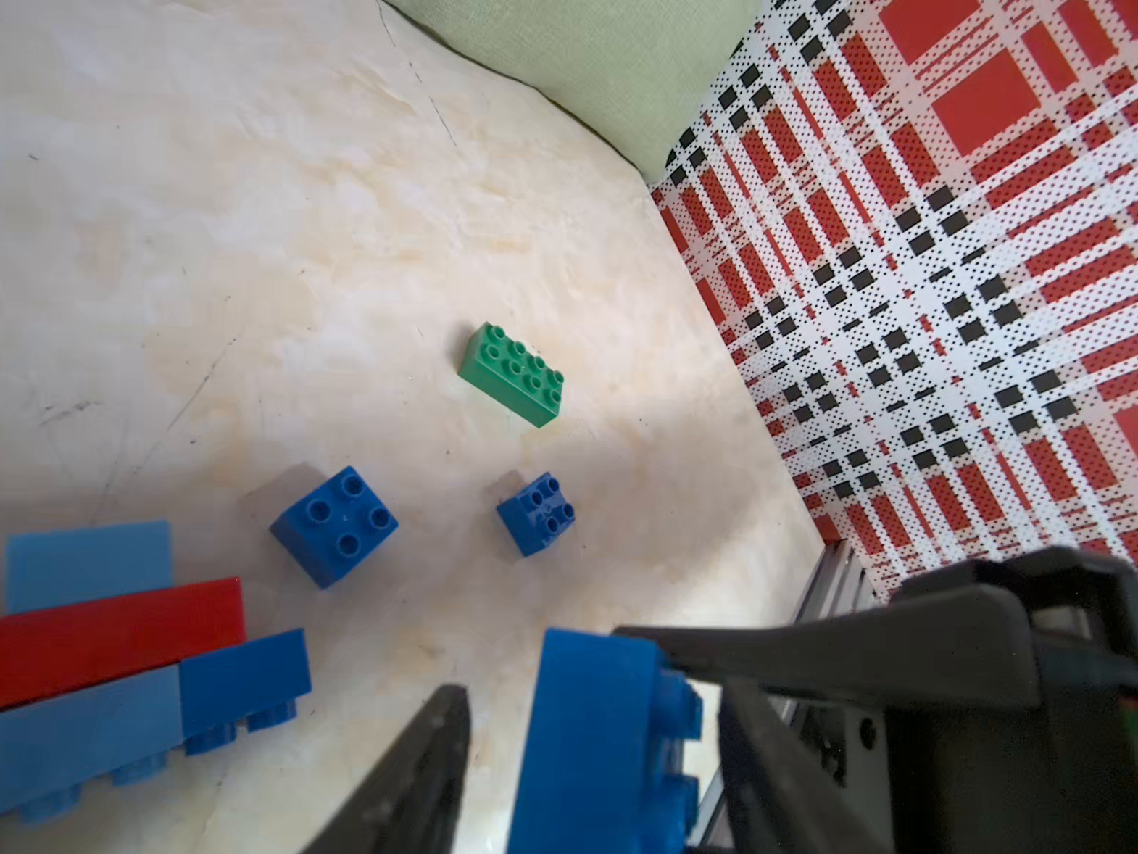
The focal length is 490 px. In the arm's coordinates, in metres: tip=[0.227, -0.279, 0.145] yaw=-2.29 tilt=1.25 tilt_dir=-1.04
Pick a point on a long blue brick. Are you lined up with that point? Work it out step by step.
Long blue brick: at (596, 752)
Going straight down, the gripper lands at: (325, 762)
Gap right in the image: about -0.012 m, after correcting for the viewing angle (in raw pixels, the point is right of the landing spot)
Gap up in the image: about -0.009 m, after correcting for the viewing angle (in raw pixels, the point is above the landing spot)
Image right, in the arm's axes = (cos(yaw), sin(yaw)) = (cos(-2.29), sin(-2.29)) = (-0.659, -0.752)
Image up, in the arm's axes = (-sin(yaw), cos(yaw)) = (0.752, -0.659)
Move = gap right * image right + gap up * image up = -0.012 * (-0.659, -0.752) + (-0.009) * (0.752, -0.659) = (0.001, 0.015) m
New position = tip + move = (0.227, -0.279) + (0.001, 0.015) = (0.228, -0.264) m
Distance to move = sqrt(0.001^2 + 0.015^2) = 0.015 m
Lined up (within 0.02 m)? 0.015 < 0.02, so yes
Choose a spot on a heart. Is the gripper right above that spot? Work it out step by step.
Heart: at (61, 662)
Going straight down, the gripper lands at: (325, 762)
Gap right in the image: about -0.079 m
Gap up in the image: about 0.013 m
Image right, in the arm's axes = (cos(yaw), sin(yaw)) = (cos(-2.29), sin(-2.29)) = (-0.659, -0.752)
Image up, in the arm's axes = (-sin(yaw), cos(yaw)) = (0.752, -0.659)
Move = gap right * image right + gap up * image up = -0.079 * (-0.659, -0.752) + 0.013 * (0.752, -0.659) = (0.062, 0.051) m
New position = tip + move = (0.227, -0.279) + (0.062, 0.051) = (0.289, -0.228) m
Distance to move = sqrt(0.062^2 + 0.051^2) = 0.080 m
Lined up (within 0.02 m)? 0.080 >= 0.02, so no
